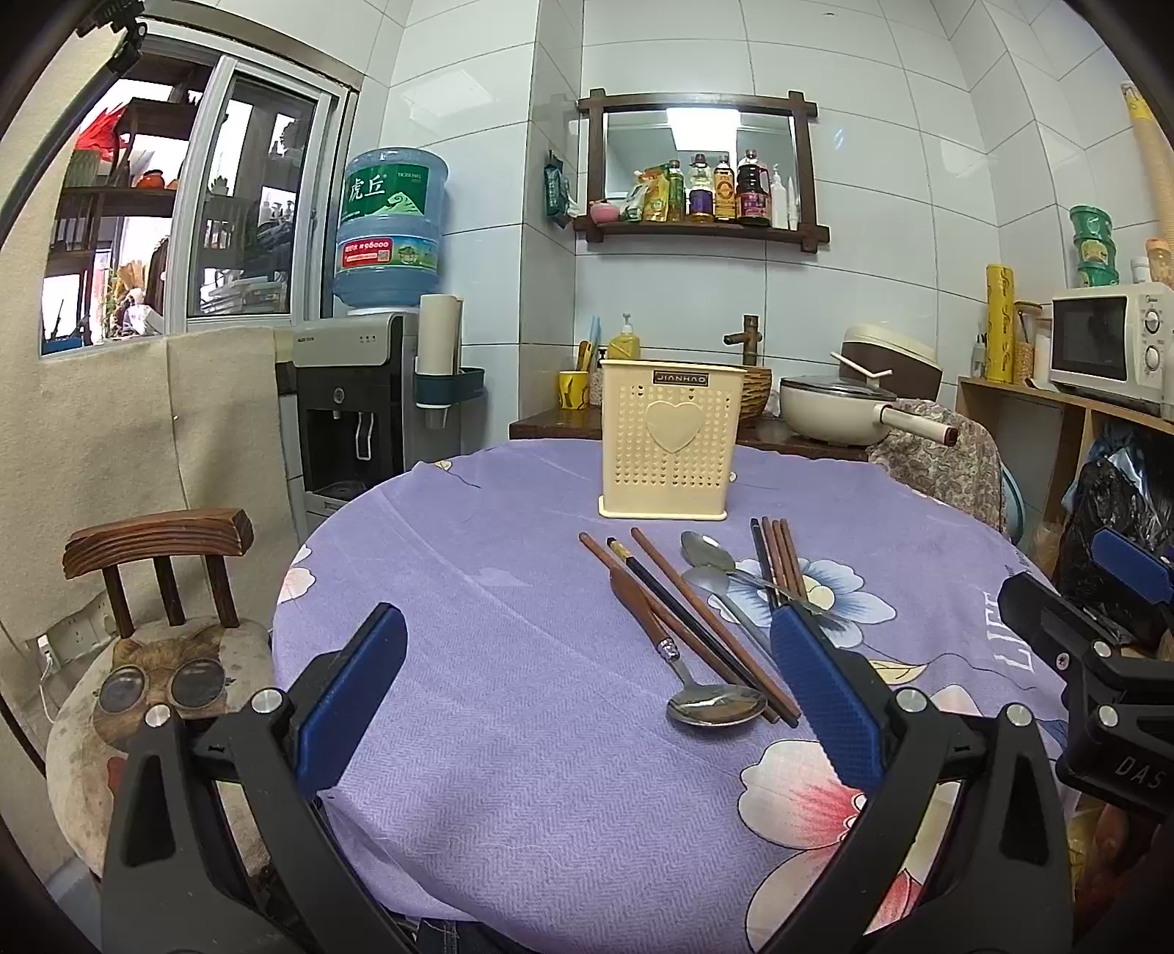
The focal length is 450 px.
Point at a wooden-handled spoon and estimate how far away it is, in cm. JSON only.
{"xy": [710, 707], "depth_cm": 18.1}
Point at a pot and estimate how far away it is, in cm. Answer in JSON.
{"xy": [837, 407], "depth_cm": 80.2}
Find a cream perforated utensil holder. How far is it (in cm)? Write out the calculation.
Location: (670, 439)
Edge pixels: (602, 438), (734, 442)
Size in the image = sqrt((734 - 602)**2 + (442 - 438)**2) = 132 px
Real size ~ 13.1 cm
Depth = focal length * real size / size in the image = 450 * 13.1 / 132 = 44.7 cm
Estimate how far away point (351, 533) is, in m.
0.381
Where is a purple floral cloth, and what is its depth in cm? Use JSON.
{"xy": [478, 587], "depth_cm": 30.8}
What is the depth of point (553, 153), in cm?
103.1
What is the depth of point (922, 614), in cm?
25.2
